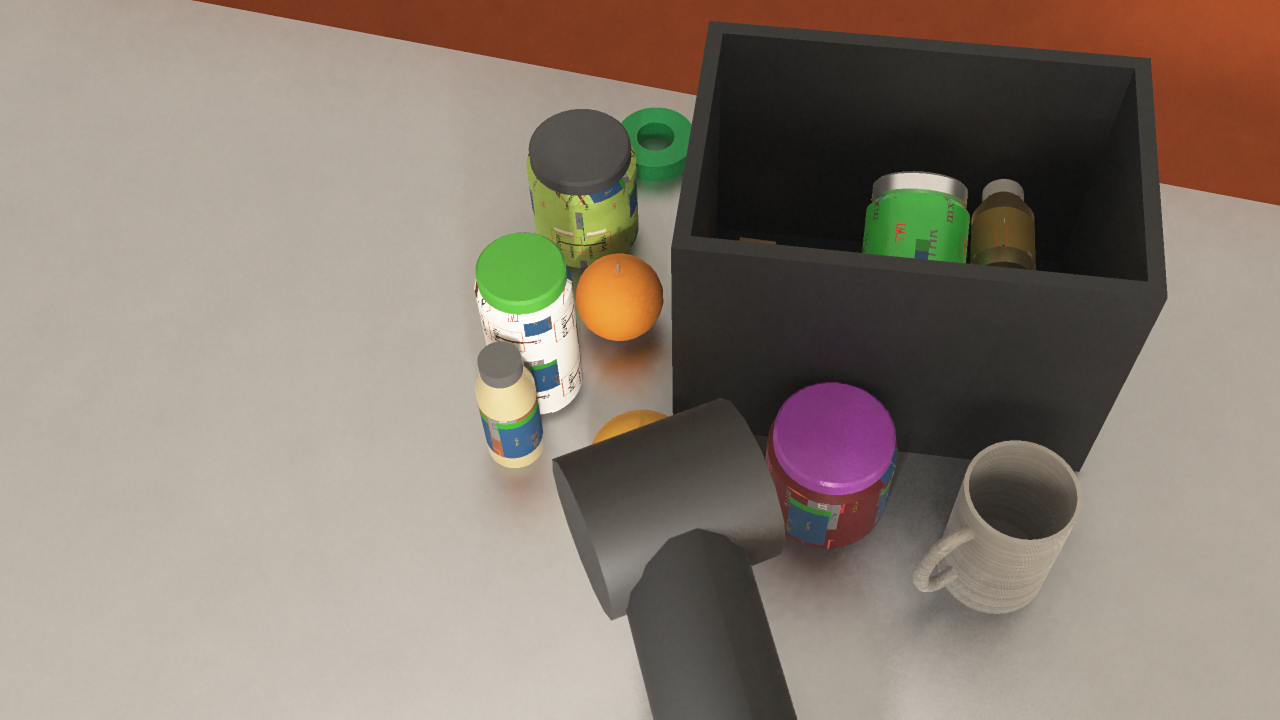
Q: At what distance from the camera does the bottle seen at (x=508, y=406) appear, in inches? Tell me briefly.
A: About 37.8 in from the camera.
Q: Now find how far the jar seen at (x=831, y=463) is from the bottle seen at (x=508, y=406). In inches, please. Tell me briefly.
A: About 8.8 in.
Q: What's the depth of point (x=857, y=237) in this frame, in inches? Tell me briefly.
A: 44.4 in from the camera.
